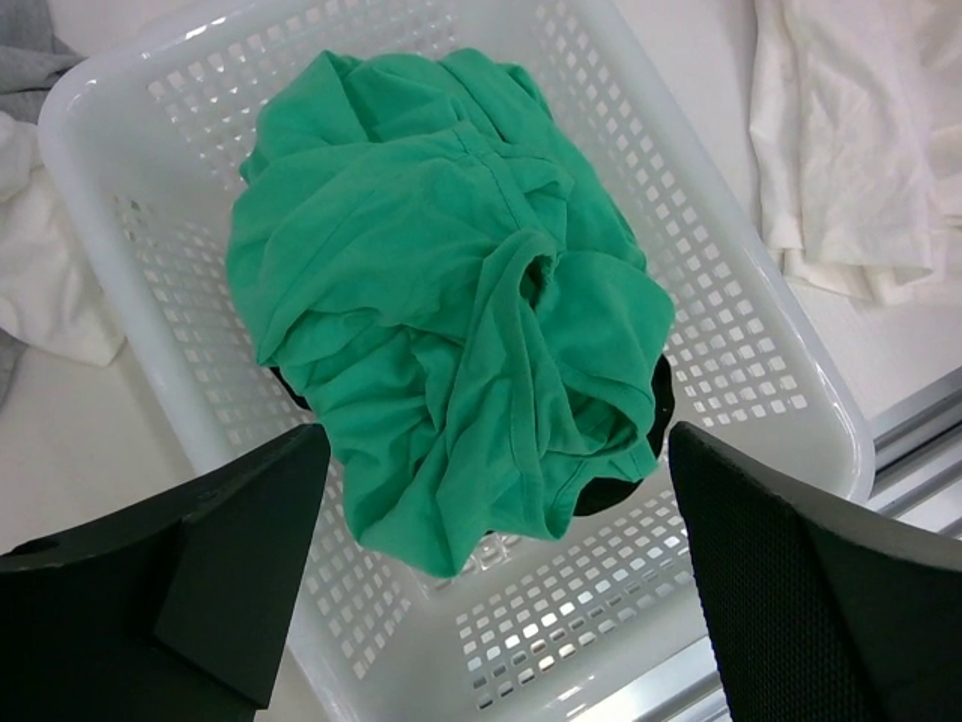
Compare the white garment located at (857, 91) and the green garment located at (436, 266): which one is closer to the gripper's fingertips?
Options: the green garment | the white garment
the green garment
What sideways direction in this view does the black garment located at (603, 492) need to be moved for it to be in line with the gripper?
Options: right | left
left
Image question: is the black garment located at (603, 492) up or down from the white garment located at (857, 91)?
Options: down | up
down
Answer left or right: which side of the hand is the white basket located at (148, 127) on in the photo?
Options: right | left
left
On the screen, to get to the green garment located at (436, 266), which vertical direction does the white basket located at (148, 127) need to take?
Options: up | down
down
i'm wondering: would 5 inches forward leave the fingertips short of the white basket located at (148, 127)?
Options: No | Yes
Yes
